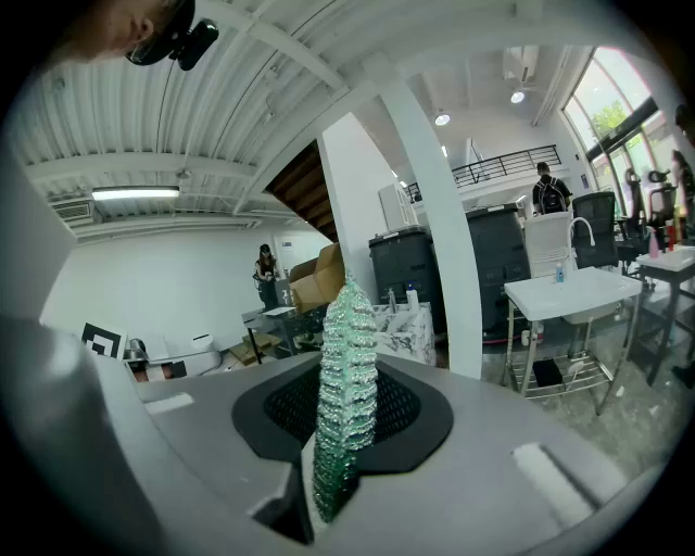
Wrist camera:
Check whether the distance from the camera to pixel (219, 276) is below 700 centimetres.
Yep.
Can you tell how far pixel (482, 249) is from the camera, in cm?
95.0
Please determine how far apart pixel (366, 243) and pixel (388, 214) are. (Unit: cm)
89.0
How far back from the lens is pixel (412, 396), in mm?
61
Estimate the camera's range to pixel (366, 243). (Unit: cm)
179.2
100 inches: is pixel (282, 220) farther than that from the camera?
Yep.
